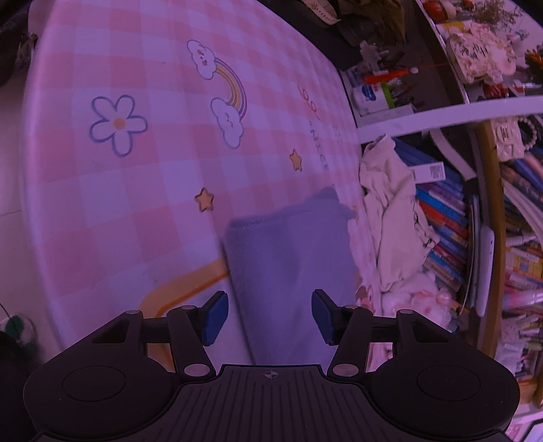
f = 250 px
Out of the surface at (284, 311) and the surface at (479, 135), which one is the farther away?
the surface at (479, 135)

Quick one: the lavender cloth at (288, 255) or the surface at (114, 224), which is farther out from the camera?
the lavender cloth at (288, 255)

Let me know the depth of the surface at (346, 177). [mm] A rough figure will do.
around 411 mm

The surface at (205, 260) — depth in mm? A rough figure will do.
around 159 mm

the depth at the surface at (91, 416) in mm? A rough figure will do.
around 35 mm

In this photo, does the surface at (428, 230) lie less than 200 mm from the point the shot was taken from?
no

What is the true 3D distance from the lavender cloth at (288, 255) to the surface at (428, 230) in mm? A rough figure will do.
around 493 mm

